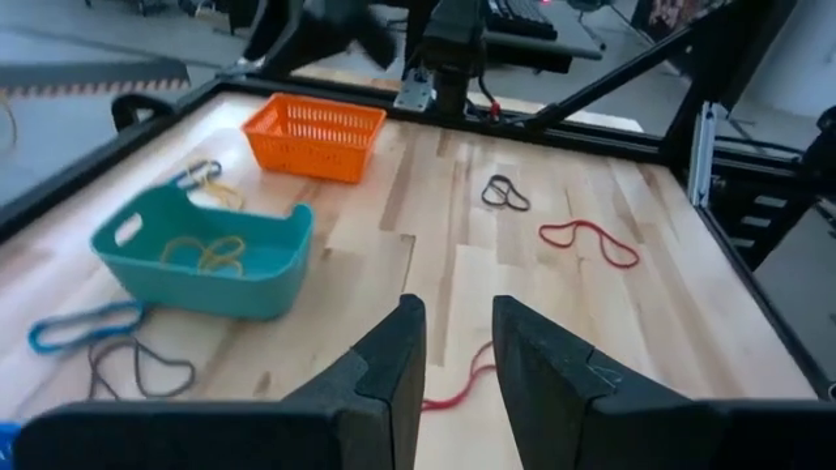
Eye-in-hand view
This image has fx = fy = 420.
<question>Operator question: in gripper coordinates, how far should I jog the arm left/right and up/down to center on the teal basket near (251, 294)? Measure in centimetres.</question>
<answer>13.7 left, 9.0 down</answer>
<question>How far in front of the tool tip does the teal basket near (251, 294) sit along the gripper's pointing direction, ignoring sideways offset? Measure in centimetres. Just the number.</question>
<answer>18.2</answer>
